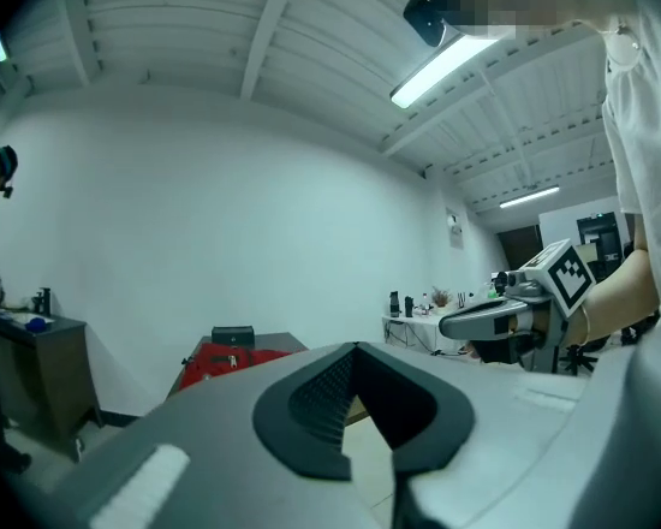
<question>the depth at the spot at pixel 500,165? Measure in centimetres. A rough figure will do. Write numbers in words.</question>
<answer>One hundred eighty-eight centimetres</answer>
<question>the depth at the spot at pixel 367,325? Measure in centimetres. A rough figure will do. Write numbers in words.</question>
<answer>One hundred sixty-three centimetres</answer>
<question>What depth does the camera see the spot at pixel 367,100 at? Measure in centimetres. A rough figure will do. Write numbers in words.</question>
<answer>One hundred forty-four centimetres</answer>
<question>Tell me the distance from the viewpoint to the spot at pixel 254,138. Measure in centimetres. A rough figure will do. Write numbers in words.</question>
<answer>One hundred twenty-eight centimetres</answer>
